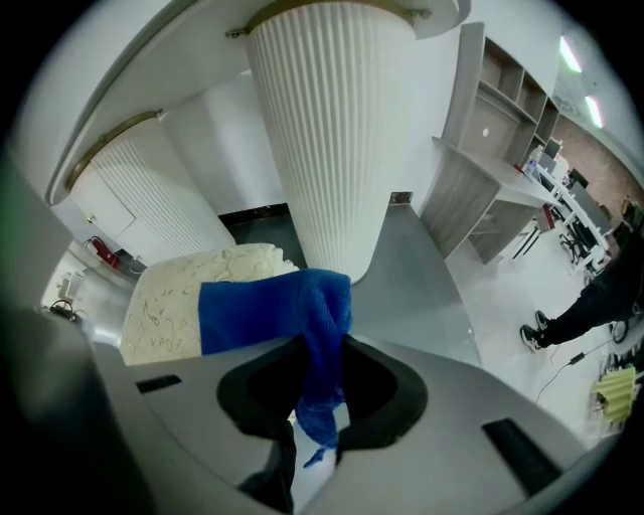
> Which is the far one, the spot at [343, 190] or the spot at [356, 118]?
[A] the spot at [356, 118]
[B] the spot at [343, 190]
B
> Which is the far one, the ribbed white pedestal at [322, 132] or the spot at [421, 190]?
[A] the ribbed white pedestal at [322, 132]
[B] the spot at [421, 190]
B
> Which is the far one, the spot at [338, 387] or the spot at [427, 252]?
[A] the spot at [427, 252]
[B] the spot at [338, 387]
A
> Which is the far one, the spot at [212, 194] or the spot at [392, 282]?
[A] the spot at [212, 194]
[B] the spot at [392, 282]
A
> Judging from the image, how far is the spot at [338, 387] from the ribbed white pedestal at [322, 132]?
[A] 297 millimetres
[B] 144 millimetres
A
